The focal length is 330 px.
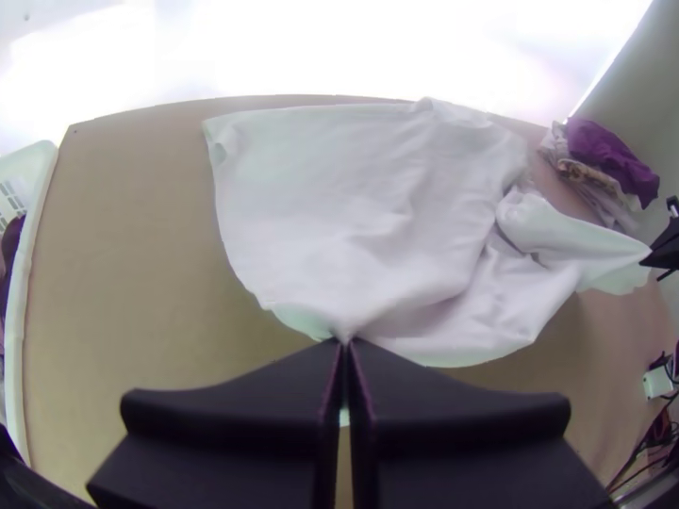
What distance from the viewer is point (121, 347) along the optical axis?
9.97 inches

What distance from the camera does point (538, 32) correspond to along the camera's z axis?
24.85 inches

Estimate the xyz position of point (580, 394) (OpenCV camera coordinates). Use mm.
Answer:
(335, 193, 329)

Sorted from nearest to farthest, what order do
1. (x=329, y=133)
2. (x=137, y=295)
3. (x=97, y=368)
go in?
(x=97, y=368) → (x=137, y=295) → (x=329, y=133)

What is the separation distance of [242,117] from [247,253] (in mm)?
235

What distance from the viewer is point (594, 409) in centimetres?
32.0

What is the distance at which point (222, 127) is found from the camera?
1.380ft

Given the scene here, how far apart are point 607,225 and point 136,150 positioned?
893 mm

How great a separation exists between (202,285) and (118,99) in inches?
23.35

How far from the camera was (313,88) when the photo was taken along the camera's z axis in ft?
2.355

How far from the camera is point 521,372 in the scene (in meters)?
0.330

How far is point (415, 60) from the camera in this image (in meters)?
0.701

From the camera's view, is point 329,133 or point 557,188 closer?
point 329,133

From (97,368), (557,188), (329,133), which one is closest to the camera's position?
(97,368)

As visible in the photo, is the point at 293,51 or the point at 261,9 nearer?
the point at 261,9

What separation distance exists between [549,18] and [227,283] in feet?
3.360

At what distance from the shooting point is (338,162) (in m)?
0.425

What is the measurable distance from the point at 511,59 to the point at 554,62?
0.192 m

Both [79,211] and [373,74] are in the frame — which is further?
[373,74]

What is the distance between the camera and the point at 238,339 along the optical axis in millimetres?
288

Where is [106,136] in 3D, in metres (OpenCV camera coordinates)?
(-0.357, -0.183, 0.379)

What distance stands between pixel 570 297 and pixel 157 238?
0.573 meters

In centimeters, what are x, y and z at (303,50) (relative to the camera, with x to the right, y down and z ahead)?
(-8.2, -45.7, 62.1)
